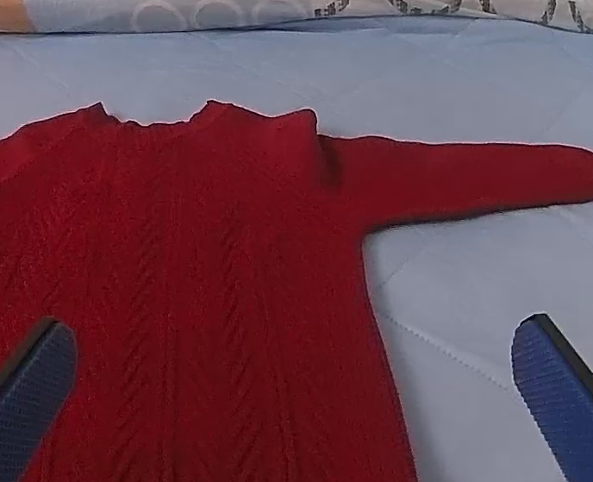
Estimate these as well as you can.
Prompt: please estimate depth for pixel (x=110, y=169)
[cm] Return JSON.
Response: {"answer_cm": 53.7}

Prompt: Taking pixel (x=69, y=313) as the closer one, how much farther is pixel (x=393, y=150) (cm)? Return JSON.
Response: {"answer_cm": 18.9}

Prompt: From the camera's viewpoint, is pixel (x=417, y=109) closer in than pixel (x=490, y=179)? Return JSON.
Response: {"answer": false}

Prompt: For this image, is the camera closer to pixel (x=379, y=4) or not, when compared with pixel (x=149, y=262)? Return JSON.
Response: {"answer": false}

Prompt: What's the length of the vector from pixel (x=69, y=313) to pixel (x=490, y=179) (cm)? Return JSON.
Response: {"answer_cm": 45.1}

